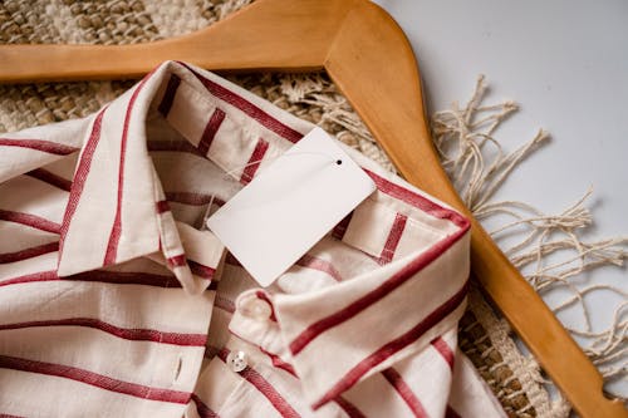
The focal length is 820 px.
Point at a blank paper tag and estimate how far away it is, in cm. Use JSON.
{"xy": [290, 206], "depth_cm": 44.2}
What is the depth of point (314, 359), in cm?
40.7
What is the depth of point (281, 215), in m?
0.442
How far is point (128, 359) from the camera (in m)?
0.451
